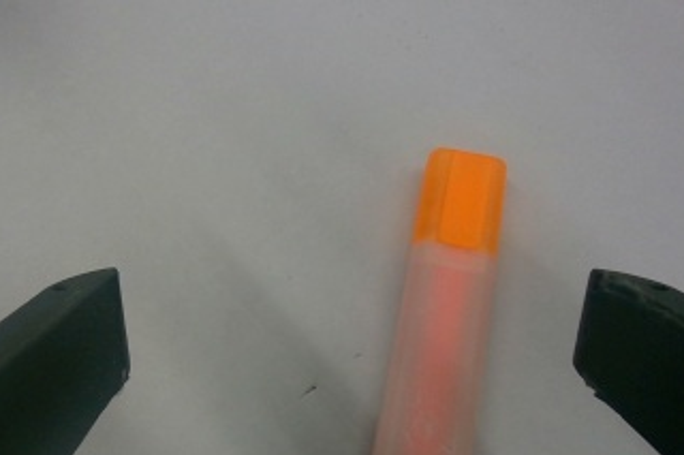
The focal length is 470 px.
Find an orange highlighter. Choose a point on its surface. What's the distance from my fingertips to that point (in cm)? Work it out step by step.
Where the fingertips would meet: at (345, 282), depth ≈ 11.2 cm
Orange highlighter: at (443, 344), depth ≈ 13.0 cm
Forward = object depth − fingertip depth = 13.0 − 11.2 = 1.8 cm
Right of the fingertips ≈ 2.9 cm
Down from the fingertips ≈ 1.9 cm
Total distance = √(forward² + right² + down²) = √(1.8² + 2.9² + 1.9²) = 3.9 cm
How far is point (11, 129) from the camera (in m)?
0.182
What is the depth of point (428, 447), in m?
0.123
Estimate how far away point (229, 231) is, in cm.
16.2
